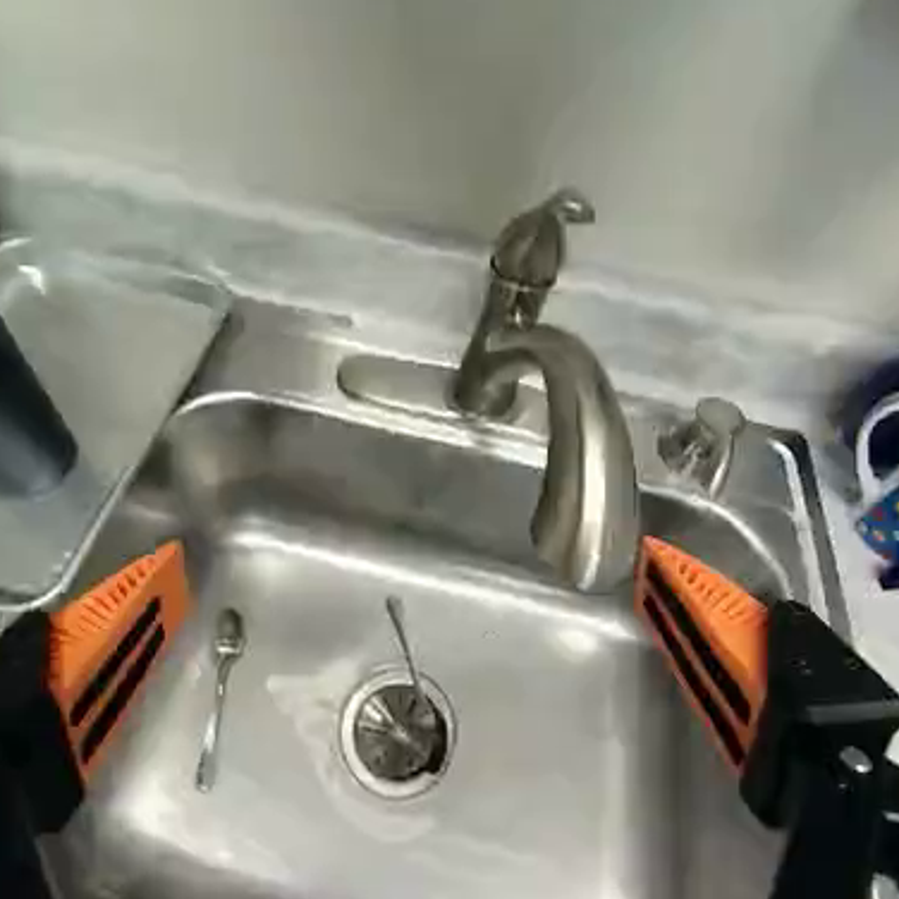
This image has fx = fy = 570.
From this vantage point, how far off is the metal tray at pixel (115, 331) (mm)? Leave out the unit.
540
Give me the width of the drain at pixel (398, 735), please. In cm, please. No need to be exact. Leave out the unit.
11
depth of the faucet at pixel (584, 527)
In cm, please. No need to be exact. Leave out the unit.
26
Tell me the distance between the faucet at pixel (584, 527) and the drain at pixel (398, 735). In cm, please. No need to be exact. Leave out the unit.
41
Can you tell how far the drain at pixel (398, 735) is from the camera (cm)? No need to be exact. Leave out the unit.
57
